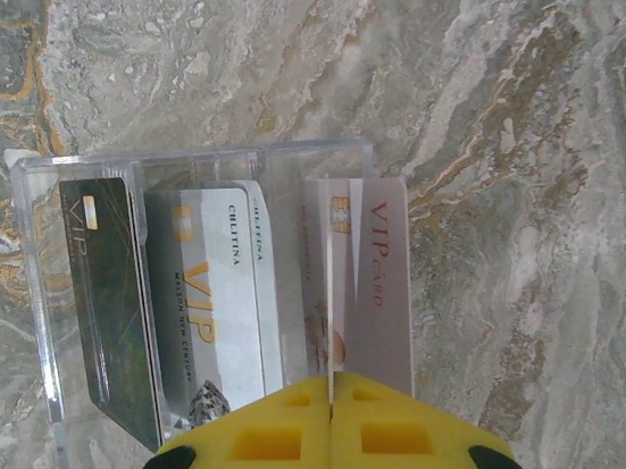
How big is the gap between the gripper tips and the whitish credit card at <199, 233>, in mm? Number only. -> 67
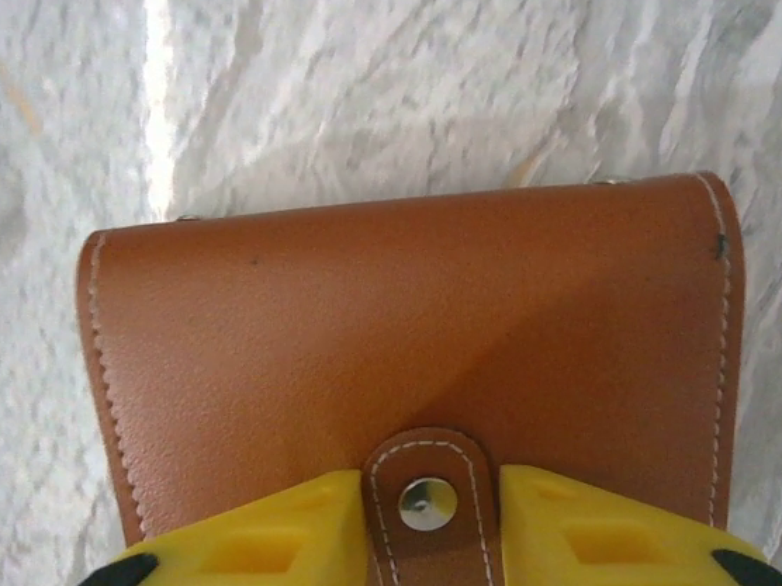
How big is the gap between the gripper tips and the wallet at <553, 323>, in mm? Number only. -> 36
